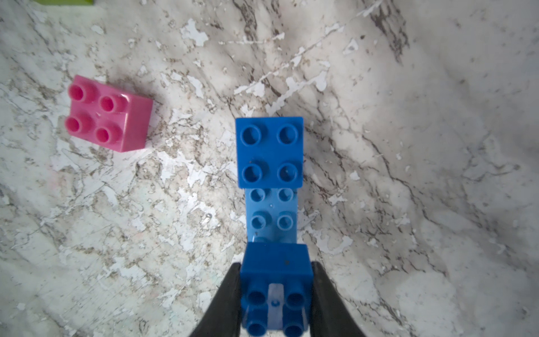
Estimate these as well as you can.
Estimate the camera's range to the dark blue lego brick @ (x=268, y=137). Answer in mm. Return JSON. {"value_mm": 85}
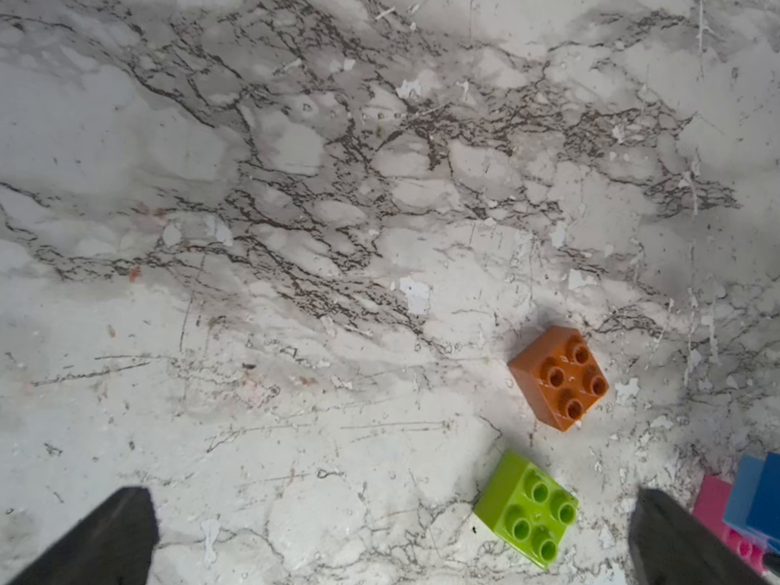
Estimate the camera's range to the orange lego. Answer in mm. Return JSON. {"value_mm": 218}
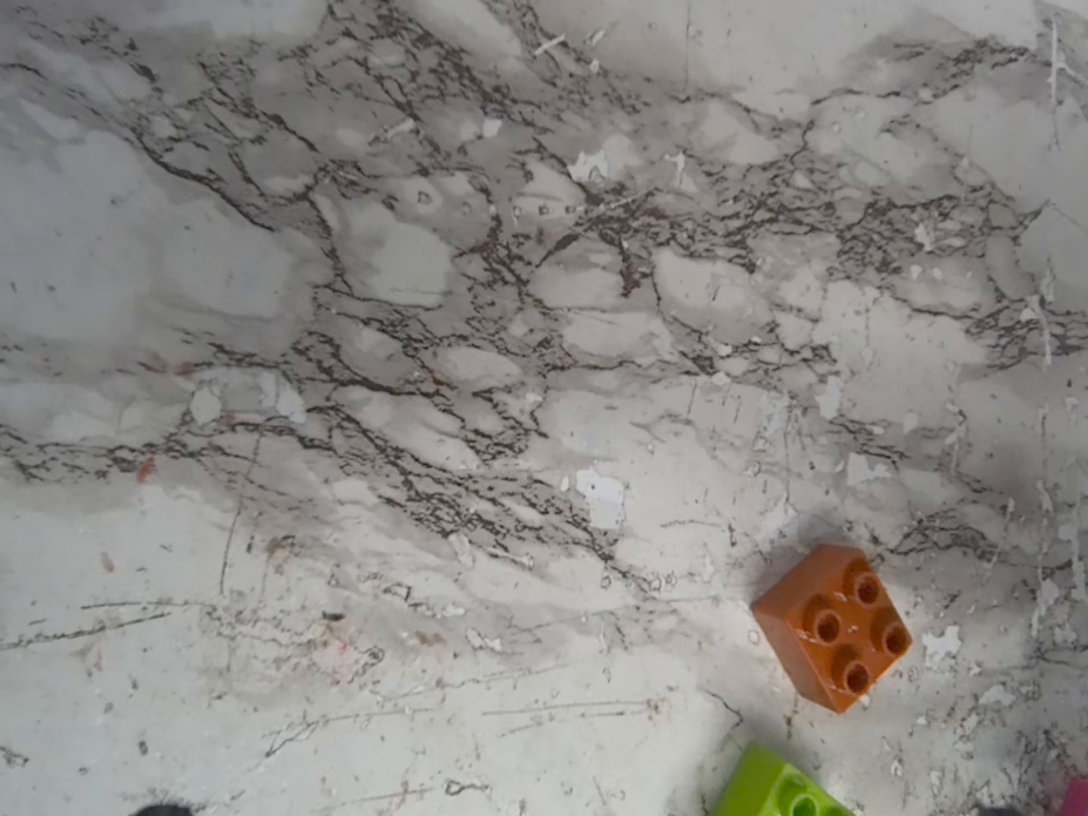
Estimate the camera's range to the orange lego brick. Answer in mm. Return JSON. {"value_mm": 219}
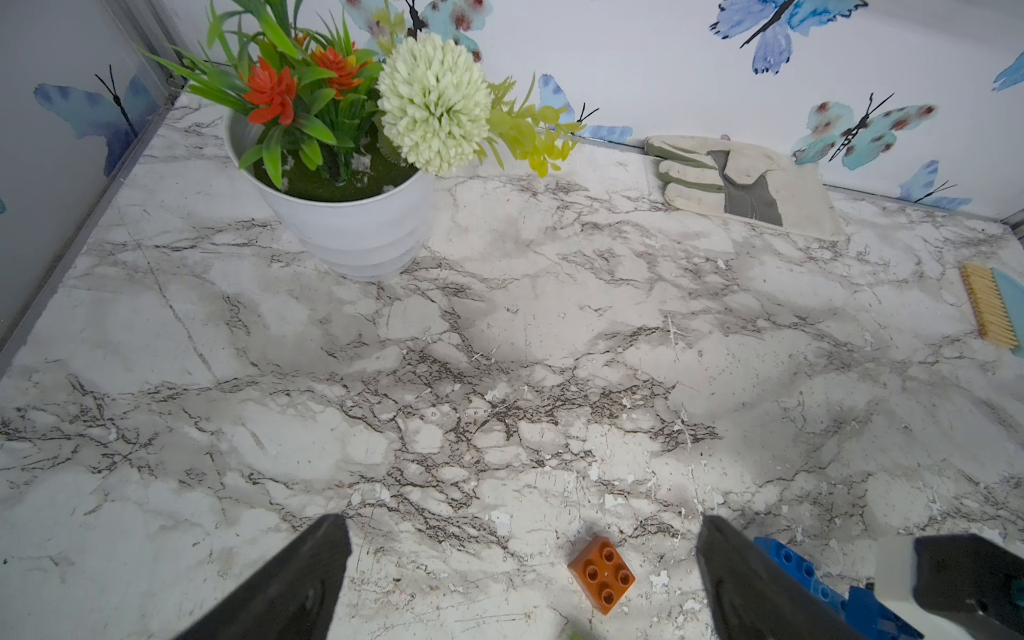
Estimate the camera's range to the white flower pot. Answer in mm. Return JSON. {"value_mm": 245}
